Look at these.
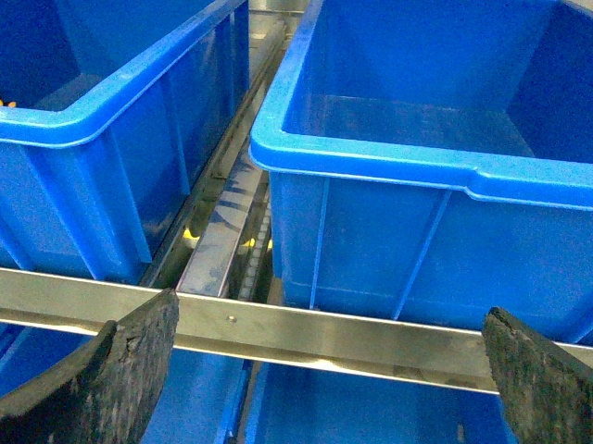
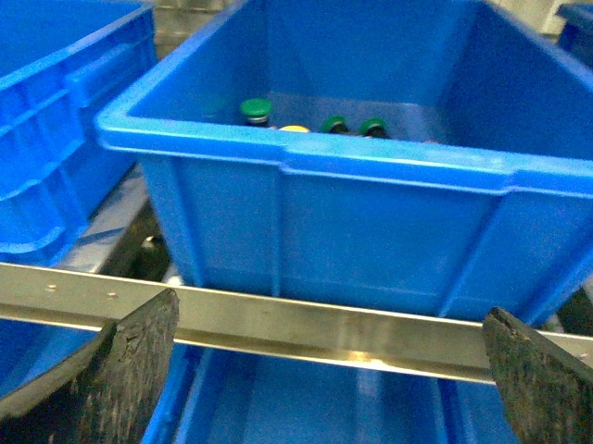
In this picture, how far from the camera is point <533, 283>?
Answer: 25.4cm
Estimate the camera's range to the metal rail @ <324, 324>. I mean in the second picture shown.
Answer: 27.8cm
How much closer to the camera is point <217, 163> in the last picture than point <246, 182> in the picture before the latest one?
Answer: 19.5cm
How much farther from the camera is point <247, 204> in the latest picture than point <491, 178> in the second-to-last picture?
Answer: 6.1cm
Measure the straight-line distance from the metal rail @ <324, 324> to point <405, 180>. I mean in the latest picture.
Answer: 13.5cm
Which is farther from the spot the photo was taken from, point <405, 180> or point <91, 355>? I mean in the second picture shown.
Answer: Point <405, 180>
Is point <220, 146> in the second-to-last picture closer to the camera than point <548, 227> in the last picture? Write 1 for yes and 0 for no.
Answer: 0
